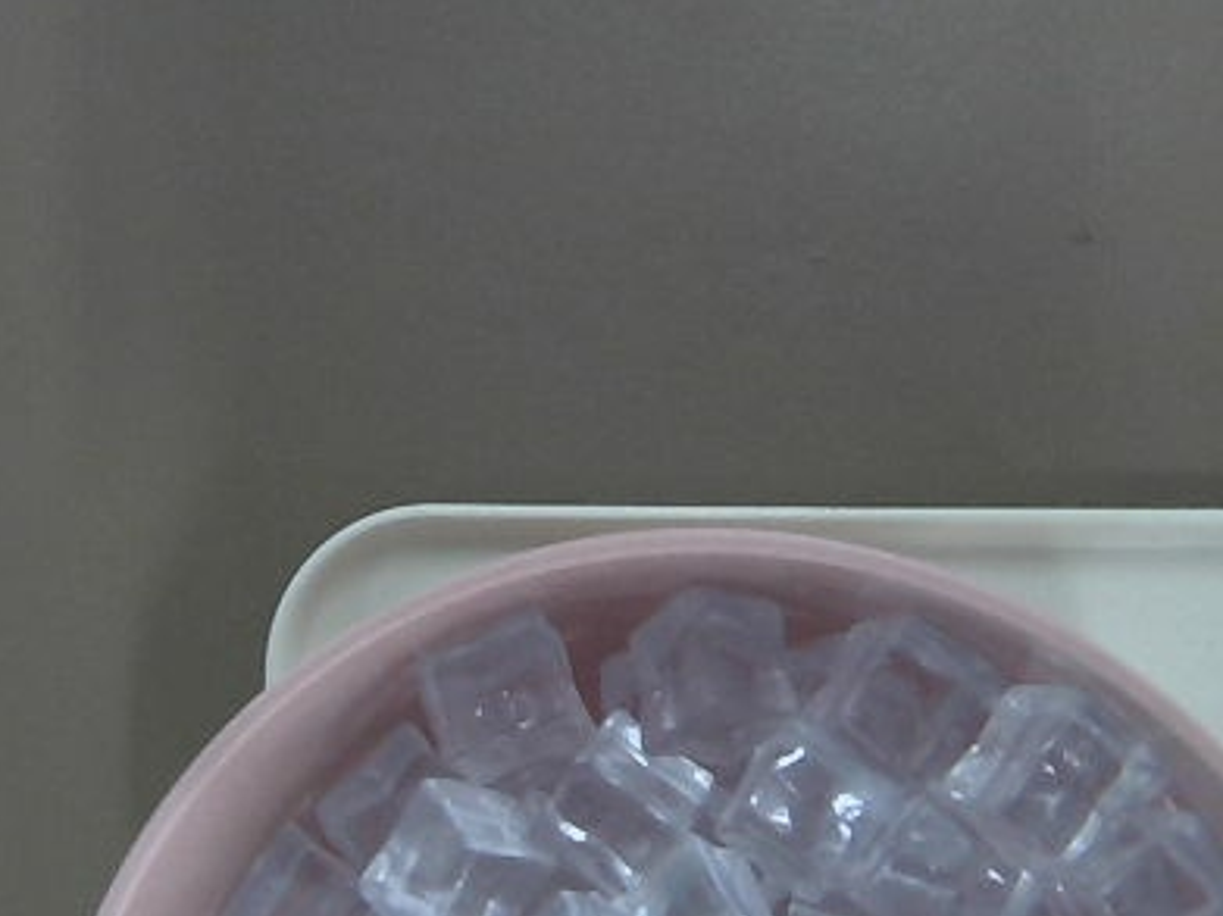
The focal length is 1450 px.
The real width of the ice at (x=502, y=698) is roughly 0.026 m.
Looking through the camera, the ice at (x=502, y=698) is about 0.249 m away.
